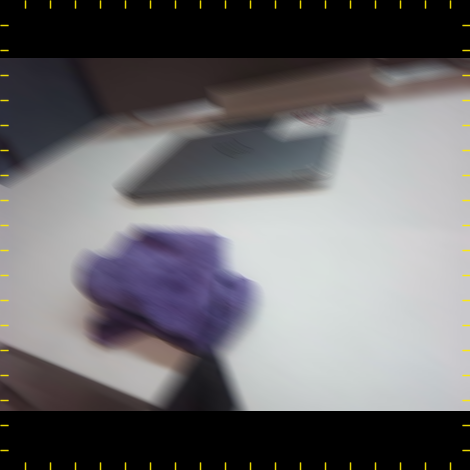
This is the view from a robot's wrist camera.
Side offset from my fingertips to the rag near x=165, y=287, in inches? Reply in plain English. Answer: The arm's lateral step to align the jaws with the rag near x=165, y=287 is 2.2 inches left.
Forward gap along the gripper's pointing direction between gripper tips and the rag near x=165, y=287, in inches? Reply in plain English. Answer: The forward distance from the fingertips along the gripper's pointing direction to the rag near x=165, y=287 is 6.1 inches.
